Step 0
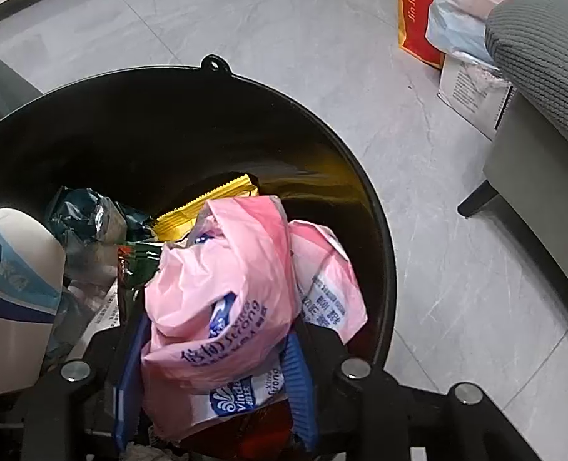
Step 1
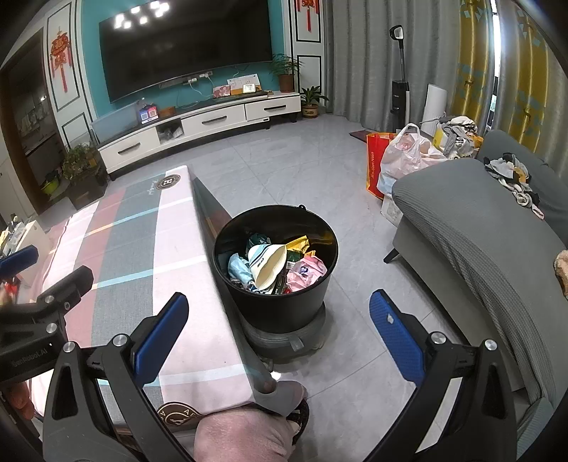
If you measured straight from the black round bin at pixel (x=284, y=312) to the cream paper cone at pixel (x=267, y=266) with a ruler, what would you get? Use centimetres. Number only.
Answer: 8.8
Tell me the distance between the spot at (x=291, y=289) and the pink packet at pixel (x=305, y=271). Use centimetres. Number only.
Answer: 3.8
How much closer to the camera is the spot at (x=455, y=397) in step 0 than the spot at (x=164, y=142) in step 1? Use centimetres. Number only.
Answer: 156.2
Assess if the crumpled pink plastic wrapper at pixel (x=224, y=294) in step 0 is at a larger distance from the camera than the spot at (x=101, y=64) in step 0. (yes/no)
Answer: no
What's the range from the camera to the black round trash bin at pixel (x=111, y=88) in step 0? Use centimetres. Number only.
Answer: 18.5
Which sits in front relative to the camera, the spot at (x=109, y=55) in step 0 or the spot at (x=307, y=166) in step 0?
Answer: spot at (x=307, y=166) in step 0
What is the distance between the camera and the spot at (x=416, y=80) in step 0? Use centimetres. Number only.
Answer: 83.2
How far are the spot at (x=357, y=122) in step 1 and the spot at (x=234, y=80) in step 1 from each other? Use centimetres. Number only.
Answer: 137.1
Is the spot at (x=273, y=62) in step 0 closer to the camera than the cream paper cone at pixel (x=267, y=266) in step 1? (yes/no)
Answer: no
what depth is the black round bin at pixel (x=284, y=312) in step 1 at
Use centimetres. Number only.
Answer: 34.7
